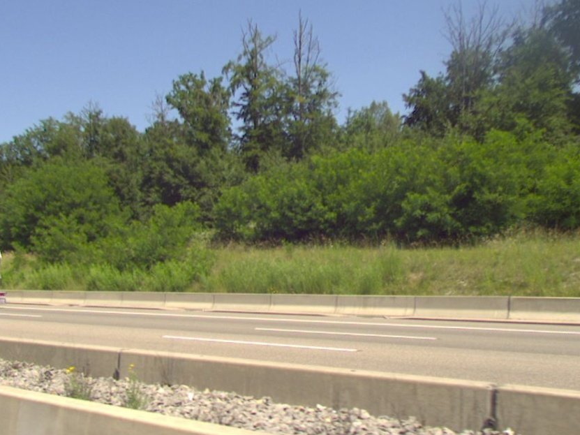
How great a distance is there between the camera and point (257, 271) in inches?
1429

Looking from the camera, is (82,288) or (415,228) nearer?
(415,228)

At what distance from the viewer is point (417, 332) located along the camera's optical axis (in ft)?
65.2

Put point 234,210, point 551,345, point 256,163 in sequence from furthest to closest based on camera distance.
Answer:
point 256,163 > point 234,210 > point 551,345

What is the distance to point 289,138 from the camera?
7492cm

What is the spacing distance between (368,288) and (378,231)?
1123 centimetres

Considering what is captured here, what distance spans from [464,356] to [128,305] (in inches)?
1028

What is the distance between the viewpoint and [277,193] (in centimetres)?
4638

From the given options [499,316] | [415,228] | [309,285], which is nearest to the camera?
[499,316]

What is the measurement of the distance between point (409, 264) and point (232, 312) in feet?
28.7

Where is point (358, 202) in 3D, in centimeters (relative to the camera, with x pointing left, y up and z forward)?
(-424, 88, 4412)

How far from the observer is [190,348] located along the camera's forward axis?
588 inches

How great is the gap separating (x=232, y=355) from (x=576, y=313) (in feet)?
44.1

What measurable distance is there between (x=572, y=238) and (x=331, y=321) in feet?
57.0

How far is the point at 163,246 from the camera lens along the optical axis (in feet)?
142

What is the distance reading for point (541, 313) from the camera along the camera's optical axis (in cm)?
2309

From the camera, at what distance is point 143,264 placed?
43.5 metres

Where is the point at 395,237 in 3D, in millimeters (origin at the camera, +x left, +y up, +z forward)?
(-6161, -1203, 41508)

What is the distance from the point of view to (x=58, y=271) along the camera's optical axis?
47132 millimetres

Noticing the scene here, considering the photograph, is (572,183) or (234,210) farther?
(234,210)

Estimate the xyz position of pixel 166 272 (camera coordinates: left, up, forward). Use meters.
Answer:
(7.48, -3.24, 41.44)

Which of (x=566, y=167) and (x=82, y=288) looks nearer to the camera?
(x=566, y=167)

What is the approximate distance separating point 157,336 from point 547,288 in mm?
15958
